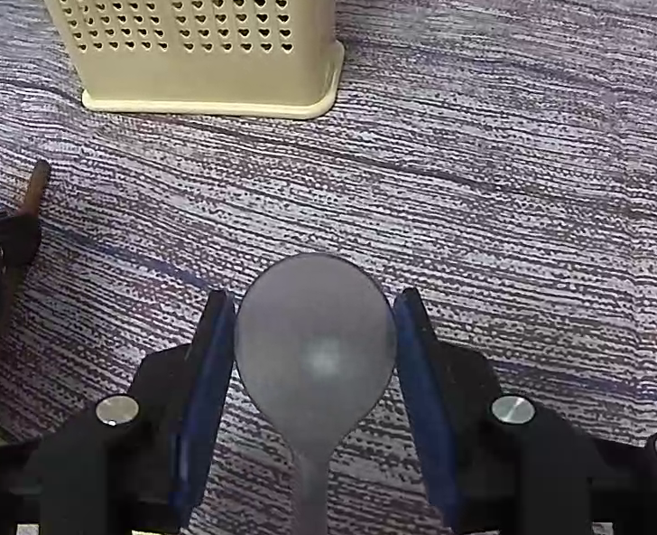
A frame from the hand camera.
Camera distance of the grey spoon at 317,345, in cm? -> Approximately 11.8 cm
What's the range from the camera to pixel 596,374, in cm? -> Approximately 16.8 cm
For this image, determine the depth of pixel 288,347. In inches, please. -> Approximately 4.7 in
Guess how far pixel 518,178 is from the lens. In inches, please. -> Approximately 8.5 in
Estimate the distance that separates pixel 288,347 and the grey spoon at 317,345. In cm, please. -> Approximately 0.6 cm
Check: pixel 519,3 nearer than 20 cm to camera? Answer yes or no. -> No
